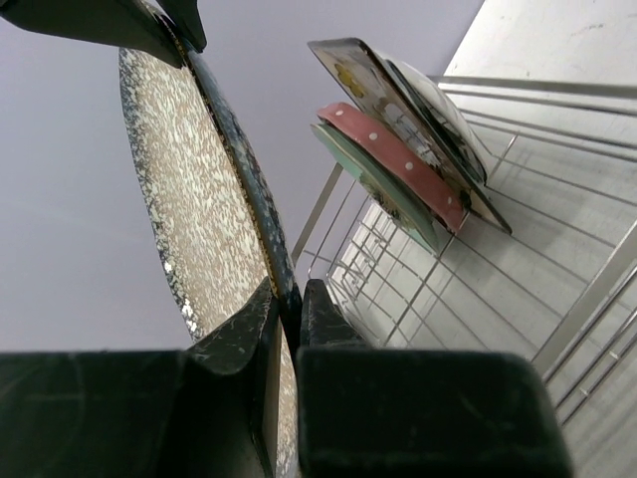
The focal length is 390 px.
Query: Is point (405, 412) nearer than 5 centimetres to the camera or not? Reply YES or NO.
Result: YES.
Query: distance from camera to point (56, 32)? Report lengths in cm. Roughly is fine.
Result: Approximately 10 centimetres.
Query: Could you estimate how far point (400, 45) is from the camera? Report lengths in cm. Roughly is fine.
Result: Approximately 57 centimetres.
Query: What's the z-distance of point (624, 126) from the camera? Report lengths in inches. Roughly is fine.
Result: Approximately 12 inches.
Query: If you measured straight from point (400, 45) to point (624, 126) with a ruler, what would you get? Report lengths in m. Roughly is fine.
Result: Approximately 0.35 metres.
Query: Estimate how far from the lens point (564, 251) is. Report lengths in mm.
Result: Approximately 321 millimetres.
